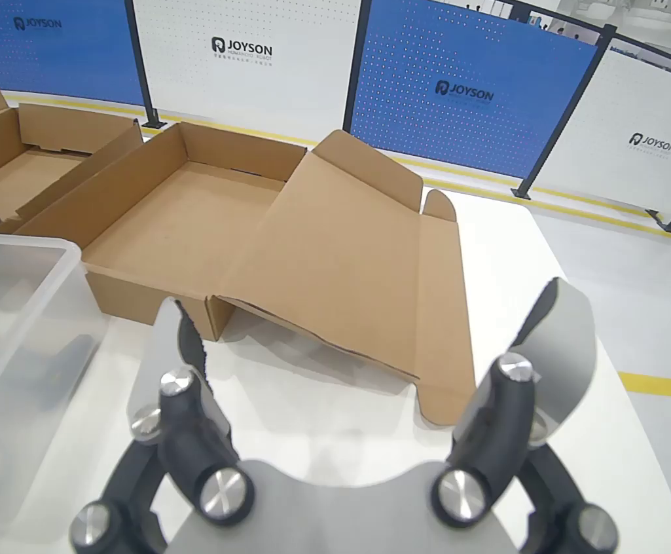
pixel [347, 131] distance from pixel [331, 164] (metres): 2.08
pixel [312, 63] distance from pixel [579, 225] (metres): 2.16
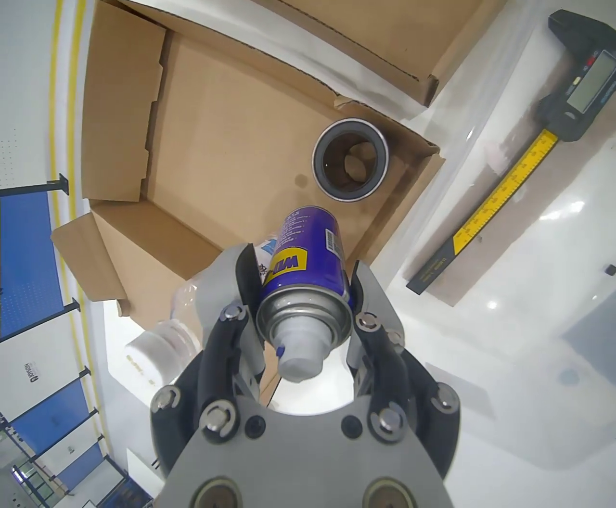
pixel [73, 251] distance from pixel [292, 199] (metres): 0.31
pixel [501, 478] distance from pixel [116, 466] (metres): 7.23
